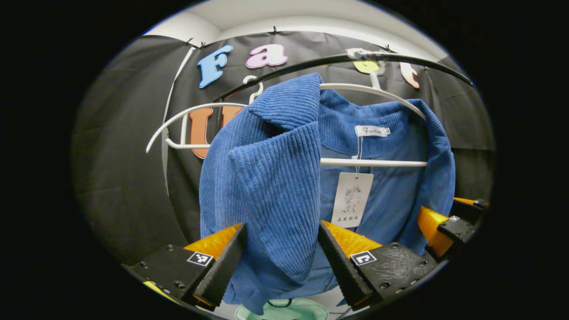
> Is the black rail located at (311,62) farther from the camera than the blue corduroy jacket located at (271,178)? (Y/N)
Y
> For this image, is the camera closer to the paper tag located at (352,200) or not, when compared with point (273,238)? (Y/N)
N
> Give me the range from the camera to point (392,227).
Point (392,227) lies at roughly 15.1 centimeters from the camera.
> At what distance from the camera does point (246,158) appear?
Measured from the camera, point (246,158) is 8.3 centimeters away.
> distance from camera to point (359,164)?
The camera is separated from point (359,164) by 13.7 centimeters.
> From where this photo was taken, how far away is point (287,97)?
The range from the camera to point (287,97) is 10.1 centimeters.
